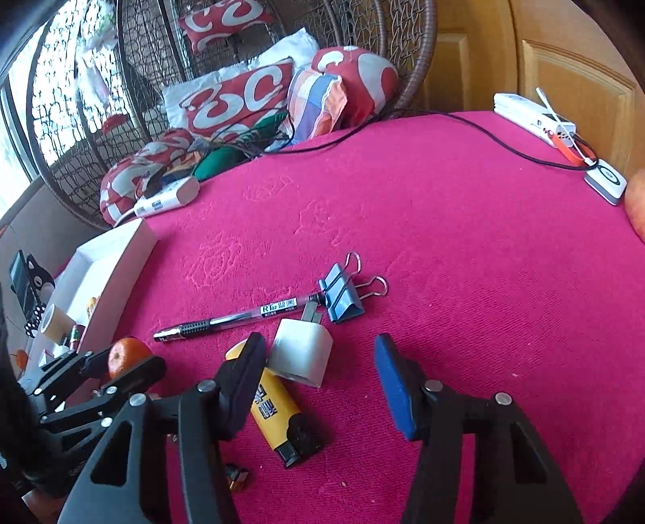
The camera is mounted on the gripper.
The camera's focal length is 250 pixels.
[request] Quick one: depth of the spot at pixel <435, 310> (centimetres)? Digits only.
[reply] 13.6
[request] Can you tell how far the spot at pixel <175, 366> is from the camera (centimetres)? Digits only.
[reply] 15.8
[request] I need to know: is the spot at pixel <331, 347> nearer the camera than the spot at pixel <238, 396> is?
[reply] no
[request] How much farther off is the spot at pixel <389, 200> than the spot at pixel <396, 341> (centimetres)? Digits only.
[reply] 7.6
